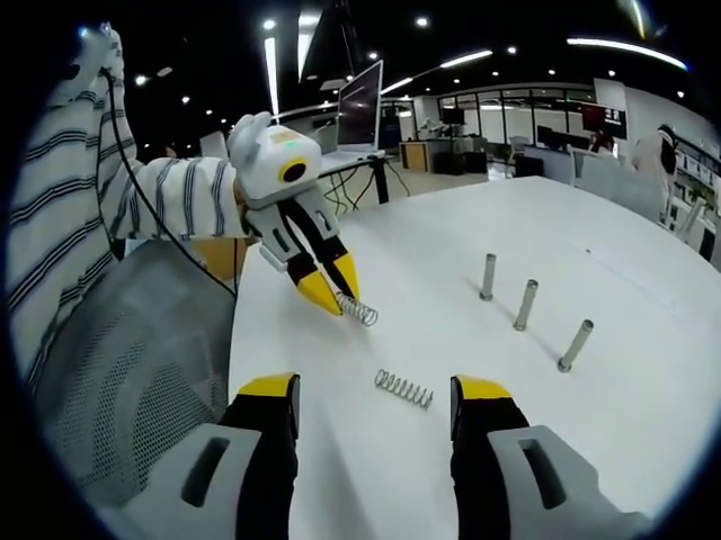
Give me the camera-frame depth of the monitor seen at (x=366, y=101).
about 48.5 cm

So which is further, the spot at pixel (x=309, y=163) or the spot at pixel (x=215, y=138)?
the spot at pixel (x=215, y=138)

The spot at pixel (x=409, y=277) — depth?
about 32.9 cm

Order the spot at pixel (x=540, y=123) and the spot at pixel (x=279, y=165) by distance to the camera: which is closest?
the spot at pixel (x=279, y=165)

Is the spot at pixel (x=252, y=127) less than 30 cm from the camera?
yep

